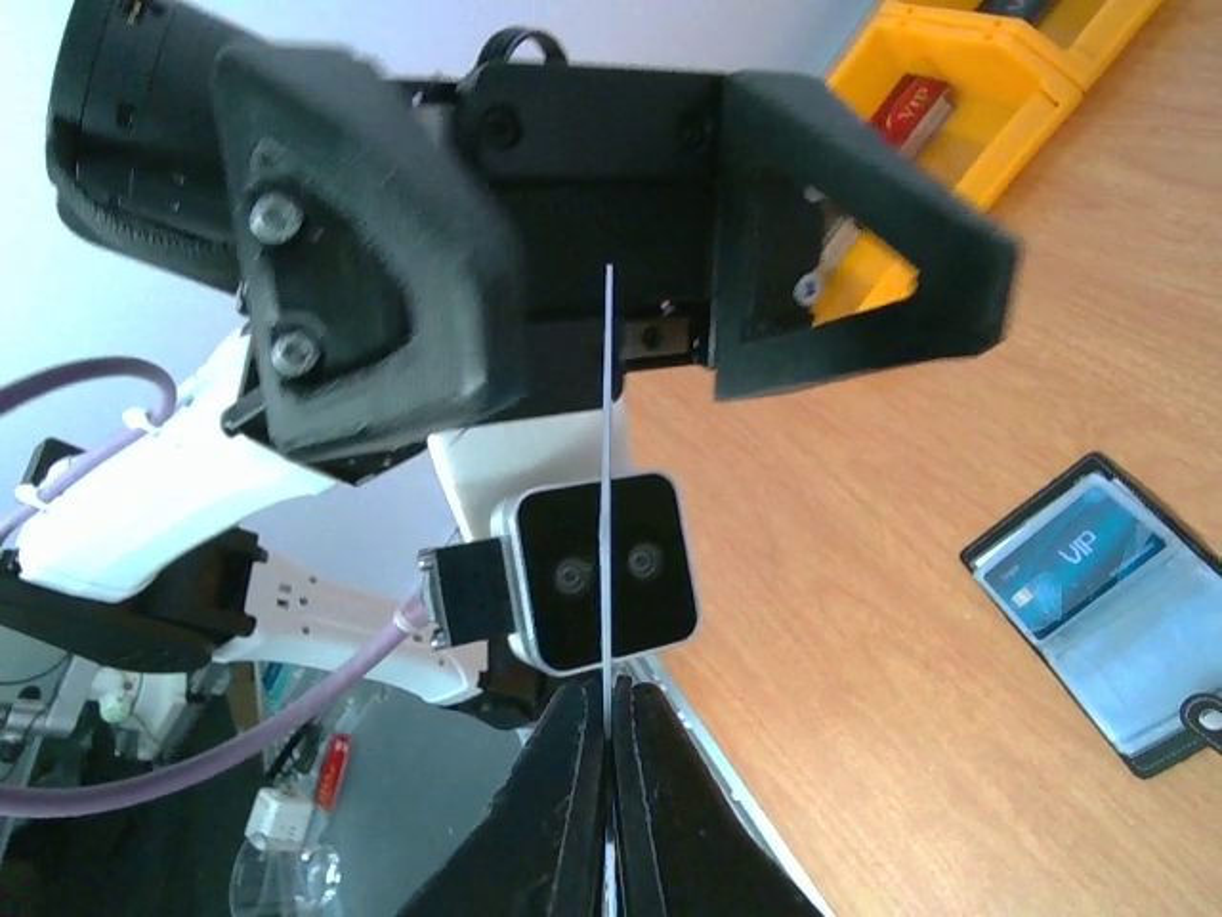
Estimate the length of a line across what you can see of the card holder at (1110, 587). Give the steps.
True span ≈ 10.5 cm
Edges: (1053, 672), (1207, 546)
Apparent span = √((1207 - 1053)² + (672 - 546)²) = 199 px
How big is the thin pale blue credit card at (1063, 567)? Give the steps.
True span ≈ 8.6 cm
Edges: (1010, 610), (1131, 514)
Apparent span = √((1131 - 1010)² + (610 - 514)²) = 154 px
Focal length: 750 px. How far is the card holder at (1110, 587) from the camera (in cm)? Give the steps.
Distance from the camera = focal length · true span / apparent span = 750 · 10.5 / 199 = 39.6 cm
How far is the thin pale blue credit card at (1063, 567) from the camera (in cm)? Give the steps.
Distance from the camera = focal length · true span / apparent span = 750 · 8.6 / 154 = 41.9 cm
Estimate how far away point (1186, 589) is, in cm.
39.6
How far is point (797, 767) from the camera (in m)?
0.53
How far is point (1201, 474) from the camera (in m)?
0.42
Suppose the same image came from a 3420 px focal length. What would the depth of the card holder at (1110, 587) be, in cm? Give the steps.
Distance from the camera = focal length · true span / apparent span = 3420 · 10.5 / 199 = 180.5 cm
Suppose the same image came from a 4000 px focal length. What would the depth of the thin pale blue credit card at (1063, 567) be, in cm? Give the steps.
Distance from the camera = focal length · true span / apparent span = 4000 · 8.6 / 154 = 223.4 cm
